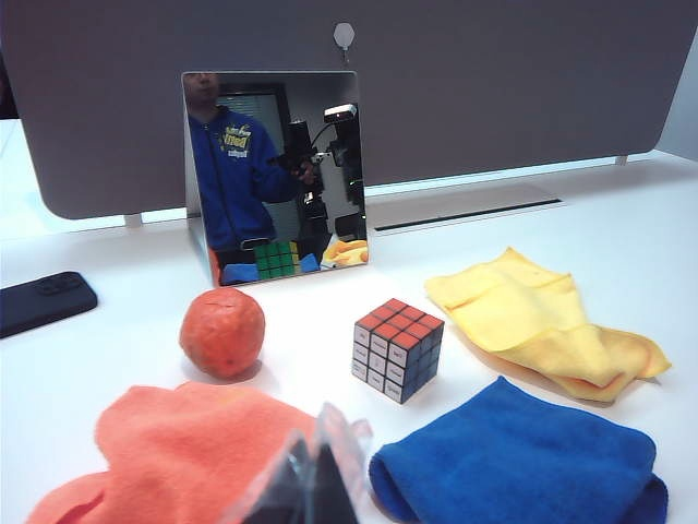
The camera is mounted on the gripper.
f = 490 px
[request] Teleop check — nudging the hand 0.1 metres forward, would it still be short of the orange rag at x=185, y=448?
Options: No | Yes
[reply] Yes
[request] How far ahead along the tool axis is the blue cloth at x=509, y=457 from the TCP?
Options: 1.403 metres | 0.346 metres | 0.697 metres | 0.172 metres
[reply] 0.172 metres
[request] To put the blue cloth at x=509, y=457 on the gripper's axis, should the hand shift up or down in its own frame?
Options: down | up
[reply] down
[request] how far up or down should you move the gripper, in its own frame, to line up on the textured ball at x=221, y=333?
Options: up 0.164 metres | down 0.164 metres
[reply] down 0.164 metres
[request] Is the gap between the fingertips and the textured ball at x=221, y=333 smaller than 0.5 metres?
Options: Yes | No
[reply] Yes
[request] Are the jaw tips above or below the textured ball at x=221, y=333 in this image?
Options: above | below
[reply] below
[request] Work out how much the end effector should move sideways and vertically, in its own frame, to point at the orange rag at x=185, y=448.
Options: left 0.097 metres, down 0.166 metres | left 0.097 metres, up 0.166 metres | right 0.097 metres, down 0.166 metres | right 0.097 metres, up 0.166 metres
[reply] left 0.097 metres, down 0.166 metres
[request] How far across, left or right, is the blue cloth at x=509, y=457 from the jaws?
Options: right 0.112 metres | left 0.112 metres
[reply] right 0.112 metres
